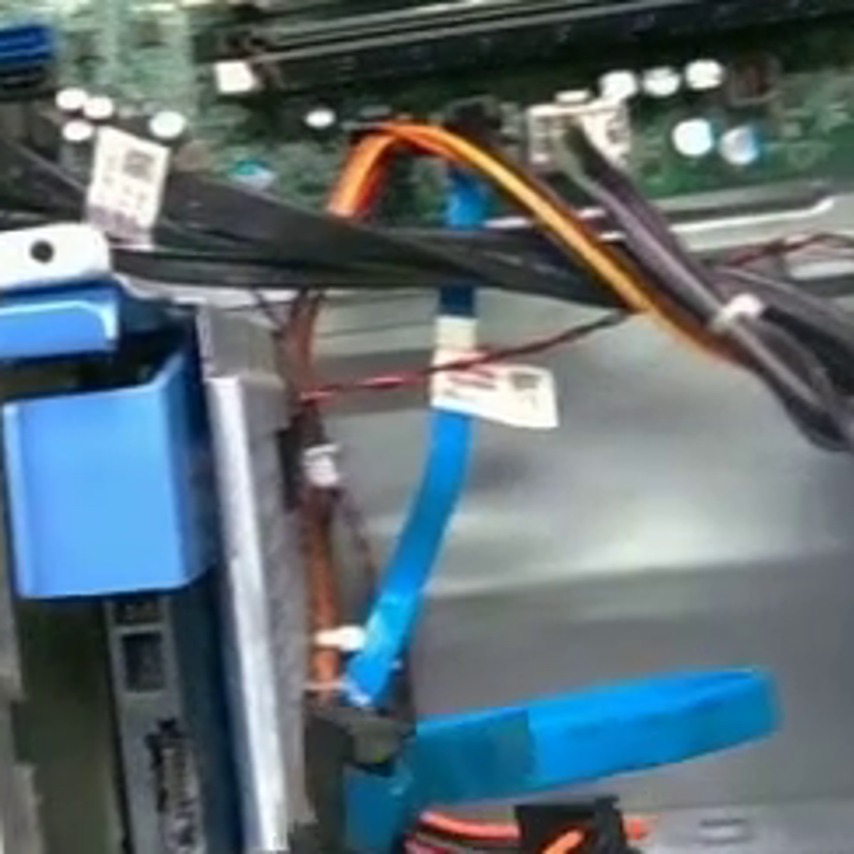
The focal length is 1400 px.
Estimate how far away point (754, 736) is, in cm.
18.9
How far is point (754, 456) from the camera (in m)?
0.323
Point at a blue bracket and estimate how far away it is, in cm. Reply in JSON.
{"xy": [516, 754], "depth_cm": 19.5}
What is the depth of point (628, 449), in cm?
32.7
